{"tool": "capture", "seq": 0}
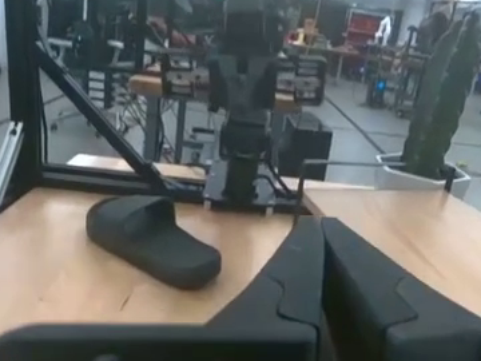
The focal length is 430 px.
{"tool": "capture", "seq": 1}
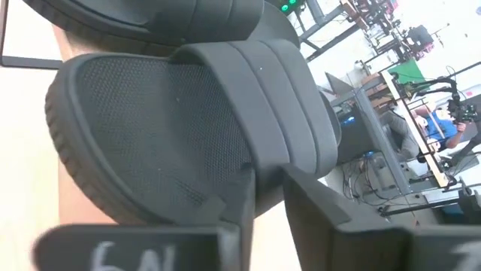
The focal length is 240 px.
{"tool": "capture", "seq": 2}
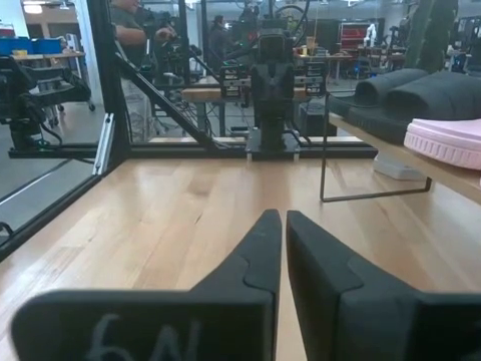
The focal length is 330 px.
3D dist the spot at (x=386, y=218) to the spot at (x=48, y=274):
46.8 centimetres
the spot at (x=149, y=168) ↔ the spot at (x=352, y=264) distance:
71.3 centimetres
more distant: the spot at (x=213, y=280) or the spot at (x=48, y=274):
the spot at (x=48, y=274)
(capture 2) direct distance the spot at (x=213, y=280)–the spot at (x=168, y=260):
37.3 centimetres
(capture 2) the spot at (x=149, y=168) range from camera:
74.3 centimetres
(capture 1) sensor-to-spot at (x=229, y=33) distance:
15.2 centimetres
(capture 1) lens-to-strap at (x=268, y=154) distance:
11.1 centimetres
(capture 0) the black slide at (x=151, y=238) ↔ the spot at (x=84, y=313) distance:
13.6 centimetres
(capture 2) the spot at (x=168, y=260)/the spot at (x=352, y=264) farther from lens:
the spot at (x=168, y=260)
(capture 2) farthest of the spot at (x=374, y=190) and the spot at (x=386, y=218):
the spot at (x=374, y=190)
